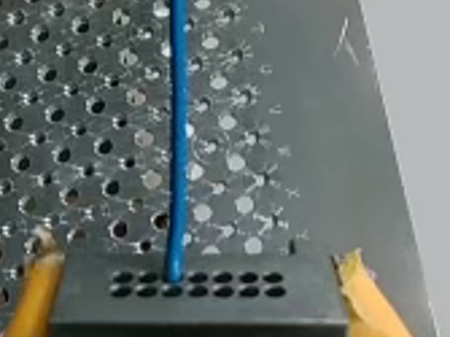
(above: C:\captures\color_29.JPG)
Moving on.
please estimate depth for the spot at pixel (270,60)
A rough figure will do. Approximately 39 cm.
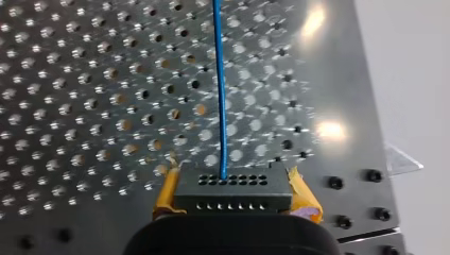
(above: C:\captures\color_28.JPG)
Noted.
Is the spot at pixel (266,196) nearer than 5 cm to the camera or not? no
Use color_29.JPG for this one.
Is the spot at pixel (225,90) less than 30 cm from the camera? no
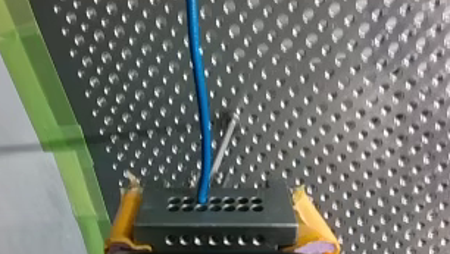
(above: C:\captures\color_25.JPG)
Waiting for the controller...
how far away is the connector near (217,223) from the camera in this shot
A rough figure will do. That's 11 cm.
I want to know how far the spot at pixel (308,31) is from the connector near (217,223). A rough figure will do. 28 cm
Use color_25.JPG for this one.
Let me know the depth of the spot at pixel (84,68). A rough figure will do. About 41 cm.
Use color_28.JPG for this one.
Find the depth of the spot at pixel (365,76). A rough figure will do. I'd say 24 cm.
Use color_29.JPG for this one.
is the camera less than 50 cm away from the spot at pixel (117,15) yes
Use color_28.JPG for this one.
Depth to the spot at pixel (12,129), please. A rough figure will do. Depth: 25 cm.
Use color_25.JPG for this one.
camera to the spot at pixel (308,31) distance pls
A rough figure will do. 36 cm.
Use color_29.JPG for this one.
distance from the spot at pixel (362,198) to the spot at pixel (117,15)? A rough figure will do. Around 15 cm.
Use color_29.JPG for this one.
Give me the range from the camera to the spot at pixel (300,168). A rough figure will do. Around 38 cm.
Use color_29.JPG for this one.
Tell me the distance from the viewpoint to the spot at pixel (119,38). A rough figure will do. About 39 cm.
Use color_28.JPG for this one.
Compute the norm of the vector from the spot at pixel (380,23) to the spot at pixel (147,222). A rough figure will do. I'd say 24 cm.
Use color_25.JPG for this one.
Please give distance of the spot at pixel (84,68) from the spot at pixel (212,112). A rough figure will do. 13 cm or so.
